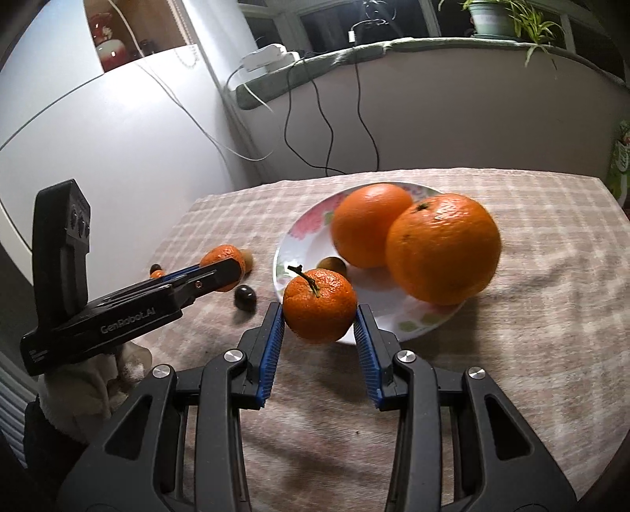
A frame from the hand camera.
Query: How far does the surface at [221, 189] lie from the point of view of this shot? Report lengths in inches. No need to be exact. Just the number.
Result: 24
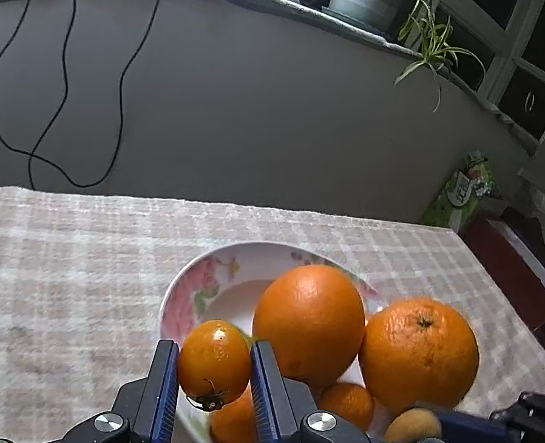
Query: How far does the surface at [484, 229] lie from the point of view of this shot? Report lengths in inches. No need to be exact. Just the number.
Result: 34
